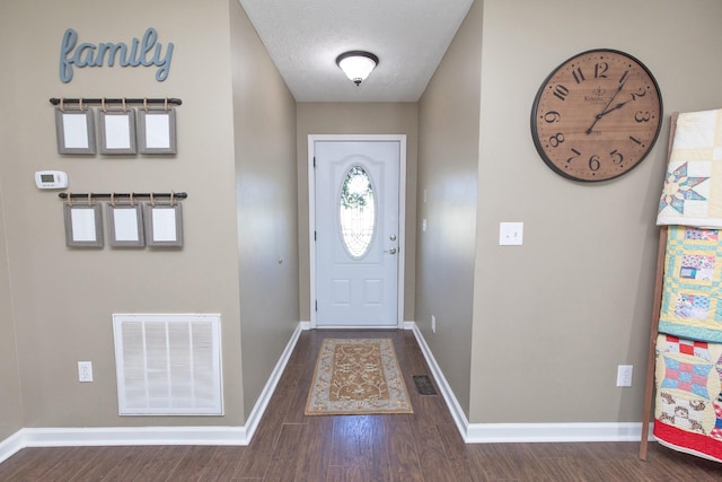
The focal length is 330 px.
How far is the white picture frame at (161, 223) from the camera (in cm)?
178.5
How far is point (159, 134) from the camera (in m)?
1.746
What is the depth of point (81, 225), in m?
1.785
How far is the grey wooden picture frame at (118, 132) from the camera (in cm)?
174.5
